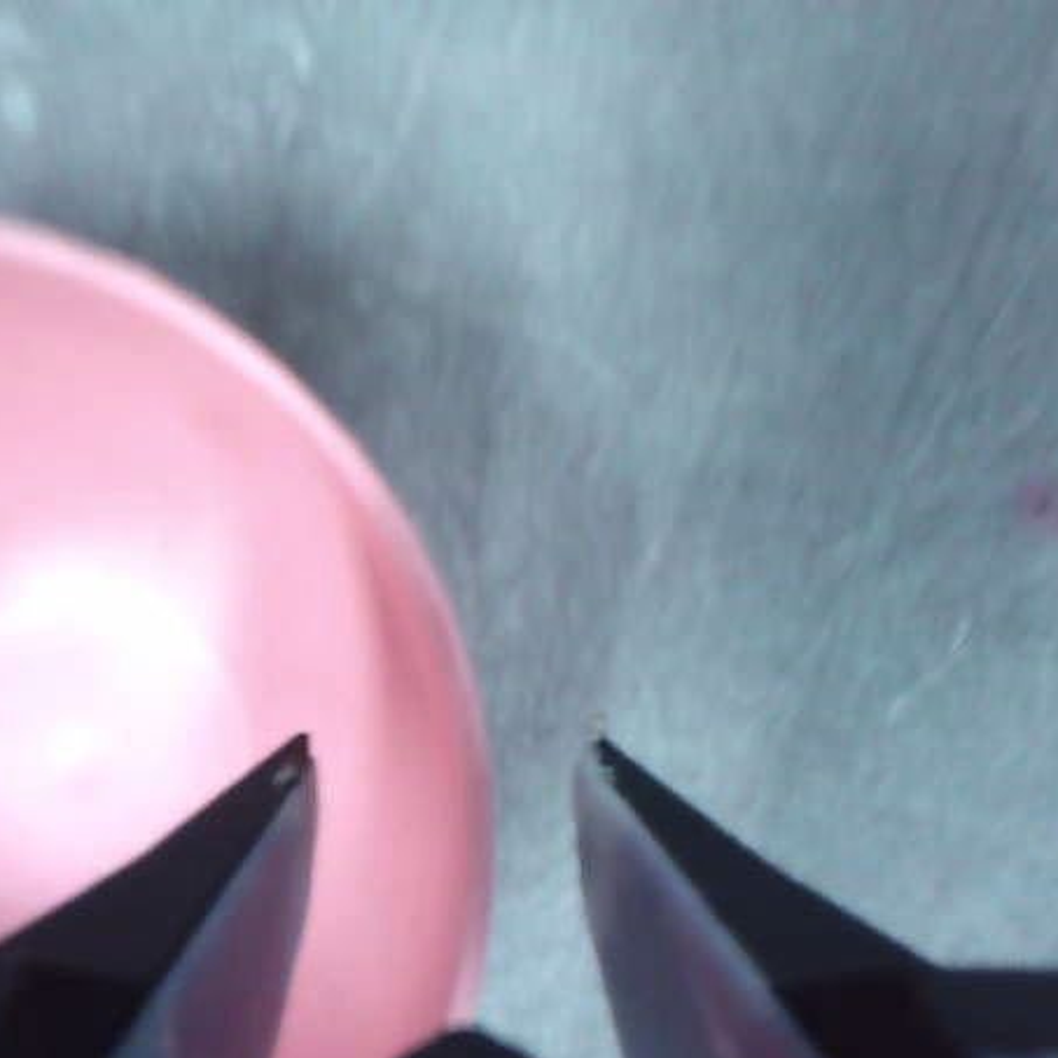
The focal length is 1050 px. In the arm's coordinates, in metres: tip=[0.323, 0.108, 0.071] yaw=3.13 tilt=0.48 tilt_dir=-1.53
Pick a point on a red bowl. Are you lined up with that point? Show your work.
Red bowl: at (33, 652)
Spot straight below the gripper: (453, 730)
Offset right in the picture ≈ -0.079 m
Offset up in the picture ≈ 0.013 m
Picture right, in the arm's axes = (cos(yaw), sin(yaw)) = (cos(3.13), sin(3.13)) = (-1.000, 0.012)
Picture up, in the arm's axes = (-sin(yaw), cos(yaw)) = (-0.012, -1.000)
Move = offset right · picture right + offset up · picture up = -0.079 · (-1.000, 0.012) + 0.013 · (-0.012, -1.000) = (0.079, -0.014) m
Target = tip + move = (0.323, 0.108) + (0.079, -0.014) = (0.402, 0.094) m
Distance to move = √(0.079² + (-0.014)²) = 0.080 m
Lined up (within 0.02 m)? 0.080 ≥ 0.02, so no
